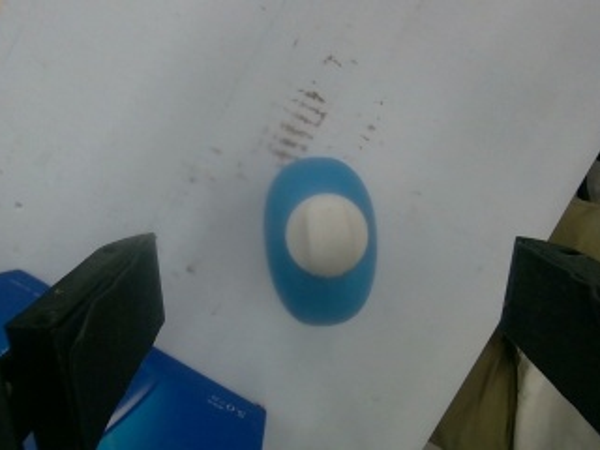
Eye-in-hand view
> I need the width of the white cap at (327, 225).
3.2 cm
